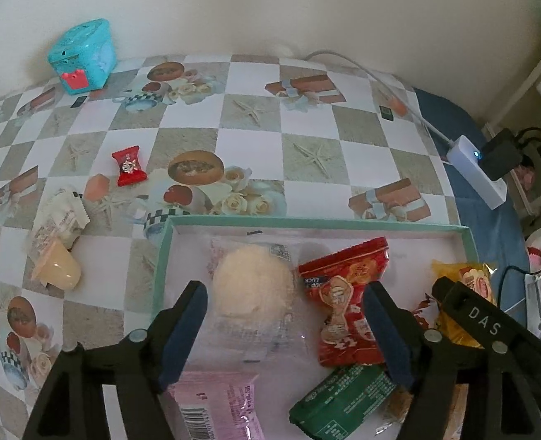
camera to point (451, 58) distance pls 28.7 centimeters
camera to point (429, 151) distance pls 28.6 centimeters
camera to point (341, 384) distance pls 14.3 centimeters
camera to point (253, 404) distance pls 13.2 centimeters
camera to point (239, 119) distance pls 25.9 centimeters
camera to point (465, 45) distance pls 25.5 centimeters
